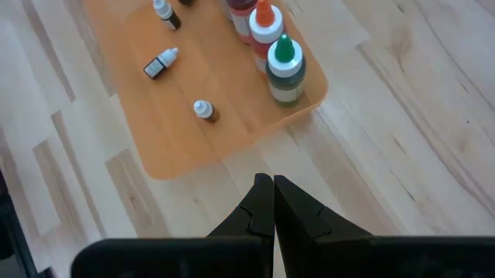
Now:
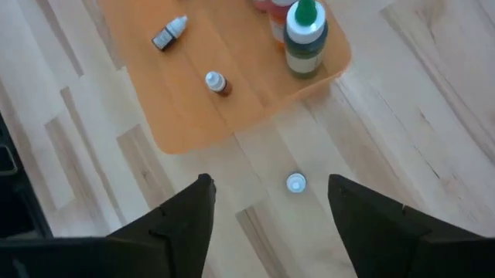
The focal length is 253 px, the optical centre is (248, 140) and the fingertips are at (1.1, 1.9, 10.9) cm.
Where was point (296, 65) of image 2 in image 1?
[279, 95]
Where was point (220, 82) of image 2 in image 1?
[207, 110]
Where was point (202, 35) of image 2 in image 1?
[192, 64]
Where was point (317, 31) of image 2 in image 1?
[295, 67]
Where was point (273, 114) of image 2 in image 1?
[258, 140]
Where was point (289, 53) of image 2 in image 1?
[272, 85]
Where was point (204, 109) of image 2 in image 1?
[193, 135]
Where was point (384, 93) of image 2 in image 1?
[361, 120]
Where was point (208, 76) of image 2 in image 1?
[196, 105]
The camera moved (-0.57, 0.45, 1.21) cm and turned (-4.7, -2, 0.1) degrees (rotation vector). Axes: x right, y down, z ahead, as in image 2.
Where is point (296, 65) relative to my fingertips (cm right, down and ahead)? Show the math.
In image 1: (279, 95)
Lens distortion: small
With the camera's turn undone = (279, 95) rotated by (4.7, 2, -0.1) degrees = (289, 73)
Parallax in y = 73 - 65 = 8 px, too small to triangulate
Estimated depth ≈ 23.5 cm
Right of the camera = (x - centre x) × depth / focal length = (296 - 248) × 23.5 / 253 = 4.5 cm
Down from the camera = (y - centre y) × depth / focal length = (65 - 140) × 23.5 / 253 = -7.0 cm
From the fingertips = (right, down, depth) - fingertips = (4.5, -7.0, 23.5) - (1.1, 1.9, 10.9) = (3.4, -8.9, 12.6) cm
Between the fingers? no
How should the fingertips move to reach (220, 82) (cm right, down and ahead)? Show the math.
In image 1: (207, 110)
Lens distortion: small
With the camera's turn undone = (207, 110) rotated by (4.7, 2, -0.1) degrees = (215, 89)
Parallax in y = 89 - 82 = 7 px, too small to triangulate
Estimated depth ≈ 24.9 cm
Right of the camera = (x - centre x) × depth / focal length = (220 - 248) × 24.9 / 253 = -2.8 cm
Down from the camera = (y - centre y) × depth / focal length = (82 - 140) × 24.9 / 253 = -5.7 cm
From the fingertips = (right, down, depth) - fingertips = (-2.8, -5.7, 24.9) - (1.1, 1.9, 10.9) = (-3.9, -7.6, 14.0) cm
Between the fingers? no
